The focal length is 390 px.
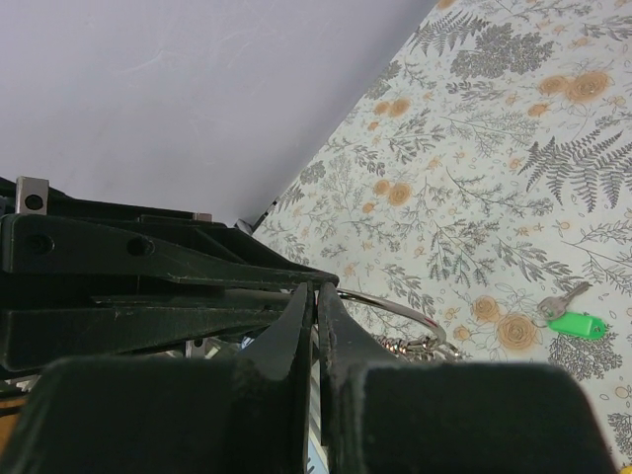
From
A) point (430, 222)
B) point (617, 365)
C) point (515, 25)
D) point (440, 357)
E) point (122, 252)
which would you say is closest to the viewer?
point (122, 252)

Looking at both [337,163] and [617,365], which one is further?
[337,163]

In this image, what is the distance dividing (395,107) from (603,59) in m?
0.298

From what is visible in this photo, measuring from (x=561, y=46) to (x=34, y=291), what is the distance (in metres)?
0.629

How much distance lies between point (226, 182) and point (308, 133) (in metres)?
0.199

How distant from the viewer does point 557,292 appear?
391 mm

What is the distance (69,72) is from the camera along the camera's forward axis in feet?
1.912

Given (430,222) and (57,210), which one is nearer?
(57,210)

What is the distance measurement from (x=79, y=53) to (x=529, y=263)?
68.6 centimetres

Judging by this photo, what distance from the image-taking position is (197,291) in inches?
6.64

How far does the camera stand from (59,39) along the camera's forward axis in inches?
21.98

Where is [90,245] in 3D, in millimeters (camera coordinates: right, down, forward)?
(-84, 1, 140)

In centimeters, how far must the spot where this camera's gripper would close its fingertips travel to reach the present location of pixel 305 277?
1.1

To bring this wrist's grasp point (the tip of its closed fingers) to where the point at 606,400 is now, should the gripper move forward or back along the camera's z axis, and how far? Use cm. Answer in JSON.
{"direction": "forward", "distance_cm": 18.2}

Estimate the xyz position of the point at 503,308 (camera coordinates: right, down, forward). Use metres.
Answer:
(0.200, 0.073, 0.418)

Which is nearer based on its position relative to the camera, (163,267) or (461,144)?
(163,267)

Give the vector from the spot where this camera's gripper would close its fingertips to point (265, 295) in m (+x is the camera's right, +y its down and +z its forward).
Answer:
(-0.023, 0.005, 0.020)

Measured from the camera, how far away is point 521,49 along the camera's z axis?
55.0 cm

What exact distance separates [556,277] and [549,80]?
0.275 meters

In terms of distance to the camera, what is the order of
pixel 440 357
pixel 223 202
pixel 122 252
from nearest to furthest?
pixel 122 252 < pixel 440 357 < pixel 223 202

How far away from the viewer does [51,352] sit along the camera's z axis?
5.31 inches

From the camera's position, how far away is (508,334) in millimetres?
404

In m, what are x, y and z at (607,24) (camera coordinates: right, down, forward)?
(0.361, -0.273, 0.480)

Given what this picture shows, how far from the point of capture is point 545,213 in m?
0.432

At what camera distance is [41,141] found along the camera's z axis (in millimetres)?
613

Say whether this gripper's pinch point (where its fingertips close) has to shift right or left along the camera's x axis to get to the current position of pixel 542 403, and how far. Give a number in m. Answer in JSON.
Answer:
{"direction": "right", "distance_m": 0.019}
